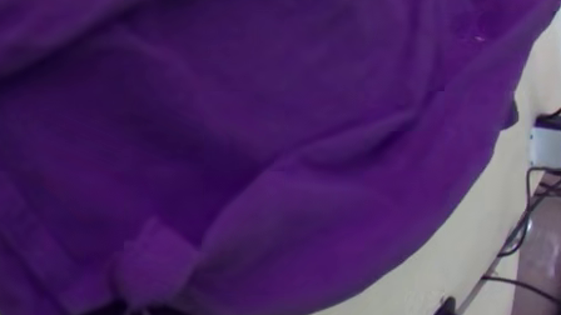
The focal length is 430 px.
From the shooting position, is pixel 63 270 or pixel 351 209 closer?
pixel 63 270

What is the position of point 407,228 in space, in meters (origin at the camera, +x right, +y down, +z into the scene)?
(0.080, 0.040, 0.256)

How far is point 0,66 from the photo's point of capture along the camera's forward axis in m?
0.132

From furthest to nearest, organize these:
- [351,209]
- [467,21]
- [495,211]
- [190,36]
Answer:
[495,211], [467,21], [351,209], [190,36]

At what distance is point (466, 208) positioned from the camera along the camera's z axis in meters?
0.417

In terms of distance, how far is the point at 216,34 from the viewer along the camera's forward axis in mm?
199

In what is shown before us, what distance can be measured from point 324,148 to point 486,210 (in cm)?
31.9

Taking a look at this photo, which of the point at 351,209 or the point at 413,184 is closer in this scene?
the point at 351,209

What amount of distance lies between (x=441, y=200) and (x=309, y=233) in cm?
11.8

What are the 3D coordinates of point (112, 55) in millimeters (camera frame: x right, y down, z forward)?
(-67, -43, 164)

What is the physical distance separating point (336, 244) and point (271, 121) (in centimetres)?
7.1

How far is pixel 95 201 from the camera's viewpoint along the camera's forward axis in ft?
0.554

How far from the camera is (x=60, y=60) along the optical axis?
152mm

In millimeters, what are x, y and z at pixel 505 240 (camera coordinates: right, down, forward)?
(315, 98, 525)

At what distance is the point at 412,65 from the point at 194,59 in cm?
17.0

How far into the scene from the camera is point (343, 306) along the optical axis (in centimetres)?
30.0

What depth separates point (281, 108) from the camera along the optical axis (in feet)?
0.747

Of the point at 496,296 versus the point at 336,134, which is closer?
the point at 336,134

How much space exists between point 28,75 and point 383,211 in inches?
7.85

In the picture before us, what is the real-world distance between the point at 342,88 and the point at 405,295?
202mm

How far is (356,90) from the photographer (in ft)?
0.859

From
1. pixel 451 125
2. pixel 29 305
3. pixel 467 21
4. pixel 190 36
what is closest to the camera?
pixel 29 305

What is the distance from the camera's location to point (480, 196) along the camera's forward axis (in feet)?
1.443
